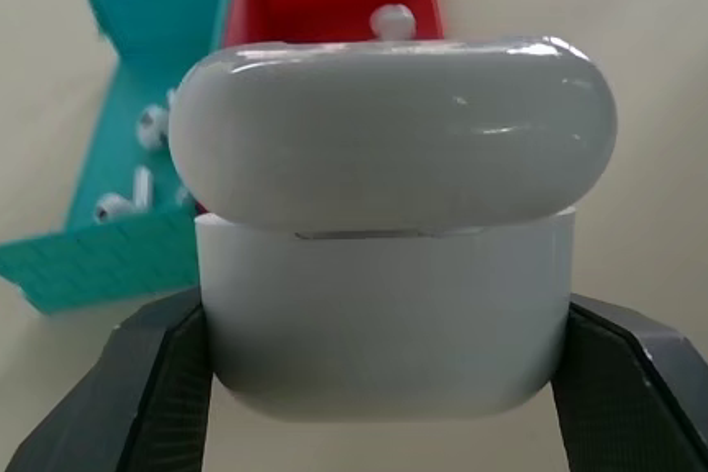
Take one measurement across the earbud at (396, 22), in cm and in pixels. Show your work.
True size ≈ 1.9 cm
Endpoints: (371, 22), (415, 22)
Size in pixels = 415 - 371 = 44 px
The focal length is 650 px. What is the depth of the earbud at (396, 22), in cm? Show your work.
Distance from the camera = focal length * true size / size in pixels = 650 * 1.9 / 44 = 28.1 cm
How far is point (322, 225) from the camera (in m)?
0.078
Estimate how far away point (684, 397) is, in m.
0.066
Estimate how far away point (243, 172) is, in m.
0.075
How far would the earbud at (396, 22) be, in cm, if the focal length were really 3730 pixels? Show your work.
Distance from the camera = focal length * true size / size in pixels = 3730 * 1.9 / 44 = 161.1 cm
